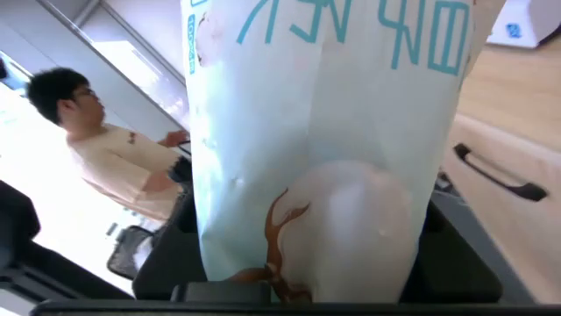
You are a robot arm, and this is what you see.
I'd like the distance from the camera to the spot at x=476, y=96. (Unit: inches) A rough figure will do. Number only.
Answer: 13
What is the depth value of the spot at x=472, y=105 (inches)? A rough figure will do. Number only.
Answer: 12
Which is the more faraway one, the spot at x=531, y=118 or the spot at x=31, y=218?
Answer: spot at x=31, y=218
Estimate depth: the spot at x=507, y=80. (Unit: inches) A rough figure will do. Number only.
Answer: 12
